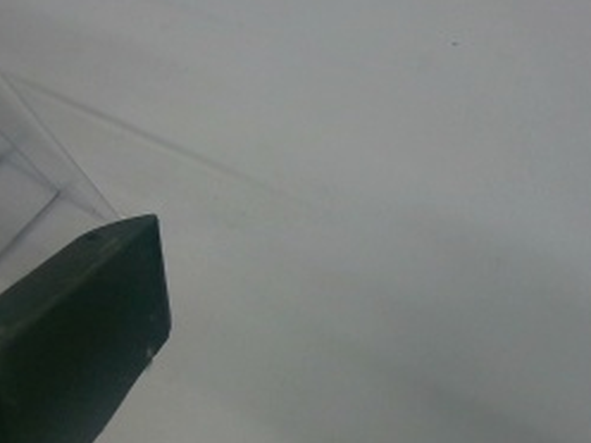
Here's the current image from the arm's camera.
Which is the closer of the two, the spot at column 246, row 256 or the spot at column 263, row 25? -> The spot at column 246, row 256.
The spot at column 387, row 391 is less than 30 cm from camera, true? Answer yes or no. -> Yes.
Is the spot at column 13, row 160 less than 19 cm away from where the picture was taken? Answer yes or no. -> No.
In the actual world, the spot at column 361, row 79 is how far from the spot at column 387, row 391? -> 15.2 cm.
